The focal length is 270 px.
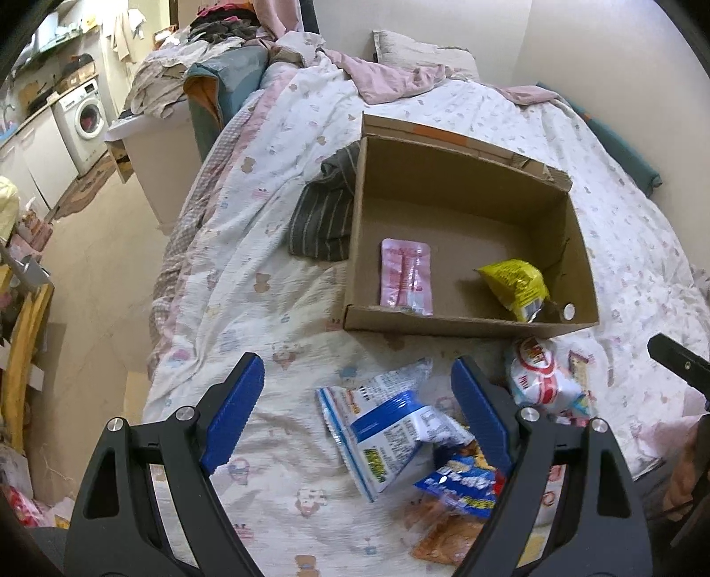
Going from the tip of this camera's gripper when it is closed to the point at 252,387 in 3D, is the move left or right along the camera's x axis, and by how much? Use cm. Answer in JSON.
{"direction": "left", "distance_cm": 4.1}

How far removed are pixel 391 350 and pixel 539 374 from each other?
0.15 m

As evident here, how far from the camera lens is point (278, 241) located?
32.8 centimetres

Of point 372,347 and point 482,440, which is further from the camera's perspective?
point 372,347

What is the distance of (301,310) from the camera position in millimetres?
286

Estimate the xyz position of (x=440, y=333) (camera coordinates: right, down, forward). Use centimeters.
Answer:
(8.3, 4.8, 26.0)

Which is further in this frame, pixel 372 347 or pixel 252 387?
pixel 372 347

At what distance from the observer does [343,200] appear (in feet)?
1.09

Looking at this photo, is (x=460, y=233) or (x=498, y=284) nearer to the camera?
(x=498, y=284)

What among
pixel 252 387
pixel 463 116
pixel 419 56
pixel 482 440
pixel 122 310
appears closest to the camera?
pixel 482 440

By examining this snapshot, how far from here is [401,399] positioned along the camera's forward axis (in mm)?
189

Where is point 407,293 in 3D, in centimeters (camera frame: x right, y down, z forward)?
(5.6, 1.0, 30.2)

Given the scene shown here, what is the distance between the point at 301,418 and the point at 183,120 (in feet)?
2.32

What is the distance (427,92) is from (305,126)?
541 mm

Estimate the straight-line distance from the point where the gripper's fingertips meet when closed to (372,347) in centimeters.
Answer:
13.8

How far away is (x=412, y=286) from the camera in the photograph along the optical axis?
1.007ft

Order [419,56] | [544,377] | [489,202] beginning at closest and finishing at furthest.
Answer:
1. [544,377]
2. [489,202]
3. [419,56]

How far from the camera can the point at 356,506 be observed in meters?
0.17

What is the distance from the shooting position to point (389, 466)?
0.538 ft

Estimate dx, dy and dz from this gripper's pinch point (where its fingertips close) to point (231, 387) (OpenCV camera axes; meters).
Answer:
(-0.043, 0.001, -0.048)

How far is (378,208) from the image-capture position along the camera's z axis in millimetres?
343

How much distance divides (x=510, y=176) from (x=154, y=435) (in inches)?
14.68

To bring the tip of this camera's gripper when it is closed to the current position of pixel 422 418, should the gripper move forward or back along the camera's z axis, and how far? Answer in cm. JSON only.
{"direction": "forward", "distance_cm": 5.0}

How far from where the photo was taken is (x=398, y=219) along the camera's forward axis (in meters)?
0.34

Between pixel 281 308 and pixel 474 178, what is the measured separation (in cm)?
27.1

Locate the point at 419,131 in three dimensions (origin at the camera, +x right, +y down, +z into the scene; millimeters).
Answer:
(105, -259, 400)

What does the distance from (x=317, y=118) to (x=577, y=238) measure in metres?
0.50
